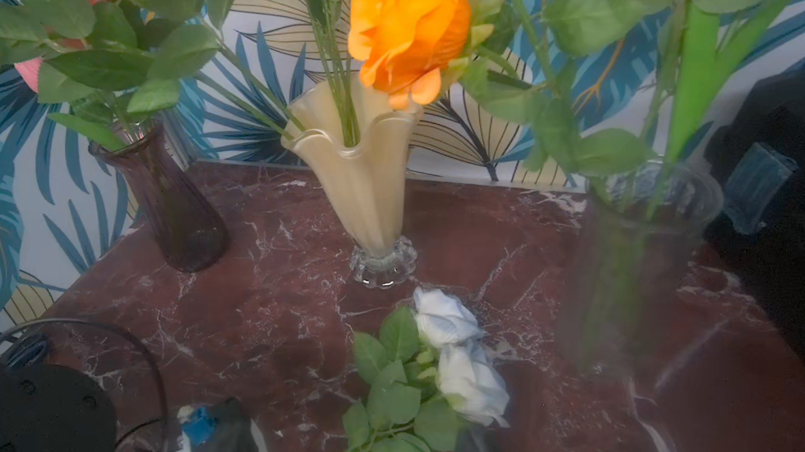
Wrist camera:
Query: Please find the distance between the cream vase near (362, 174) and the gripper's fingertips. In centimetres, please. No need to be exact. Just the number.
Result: 31
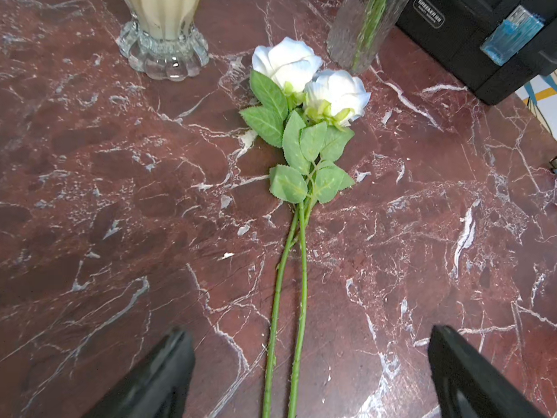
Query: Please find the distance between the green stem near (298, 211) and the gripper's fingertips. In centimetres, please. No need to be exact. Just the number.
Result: 20
